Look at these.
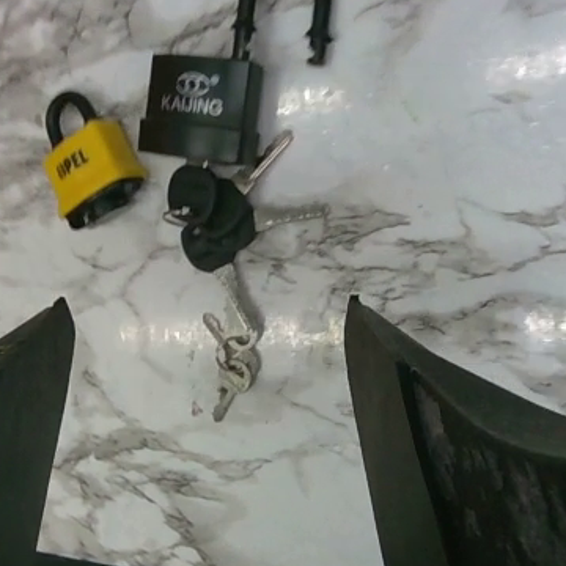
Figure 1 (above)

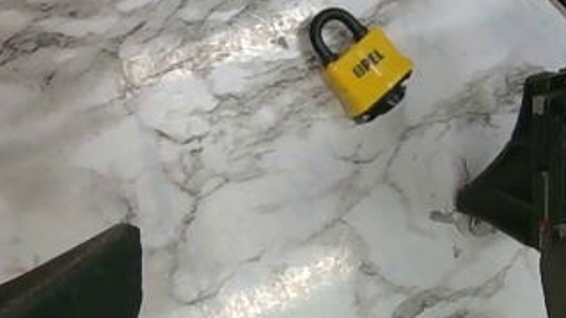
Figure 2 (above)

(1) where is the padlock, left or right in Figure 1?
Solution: left
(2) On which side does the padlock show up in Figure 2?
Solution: right
